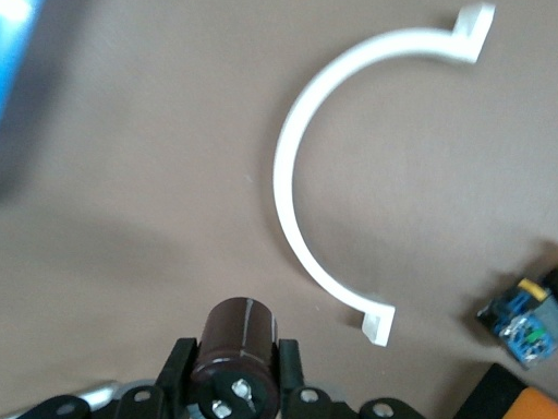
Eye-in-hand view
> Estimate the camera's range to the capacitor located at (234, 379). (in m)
0.126 metres
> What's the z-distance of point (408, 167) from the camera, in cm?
26.4 centimetres
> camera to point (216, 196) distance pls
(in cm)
25.3 centimetres
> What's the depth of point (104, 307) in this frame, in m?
0.255 metres
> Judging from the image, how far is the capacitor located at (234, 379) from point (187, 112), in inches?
6.4 inches
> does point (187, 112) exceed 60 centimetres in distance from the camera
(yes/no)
No
